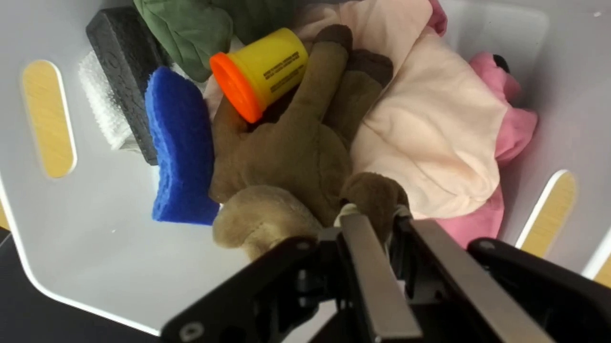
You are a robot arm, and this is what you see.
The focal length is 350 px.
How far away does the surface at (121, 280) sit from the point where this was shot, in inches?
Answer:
13.7 in
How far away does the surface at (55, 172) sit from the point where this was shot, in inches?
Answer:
12.1 in
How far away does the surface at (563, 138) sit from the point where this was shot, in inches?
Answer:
8.2 in
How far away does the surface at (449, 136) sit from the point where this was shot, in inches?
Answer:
8.7 in
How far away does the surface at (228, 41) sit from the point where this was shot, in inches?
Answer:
9.2 in
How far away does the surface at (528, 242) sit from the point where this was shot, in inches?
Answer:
8.8 in
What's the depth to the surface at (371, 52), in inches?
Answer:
9.6 in
